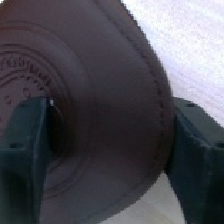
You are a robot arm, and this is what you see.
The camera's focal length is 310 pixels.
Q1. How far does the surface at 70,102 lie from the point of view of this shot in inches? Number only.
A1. 3.5

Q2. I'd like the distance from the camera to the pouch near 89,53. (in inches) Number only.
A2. 3.6

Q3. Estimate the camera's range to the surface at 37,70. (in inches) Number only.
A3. 3.6

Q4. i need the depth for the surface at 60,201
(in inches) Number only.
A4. 4.0

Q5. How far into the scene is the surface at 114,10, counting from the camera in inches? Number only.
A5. 3.7

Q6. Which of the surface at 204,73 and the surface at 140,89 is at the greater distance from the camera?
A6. surface at 204,73

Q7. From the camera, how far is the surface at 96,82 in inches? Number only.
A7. 3.4

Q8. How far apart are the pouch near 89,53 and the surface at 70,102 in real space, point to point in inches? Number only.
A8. 0.6

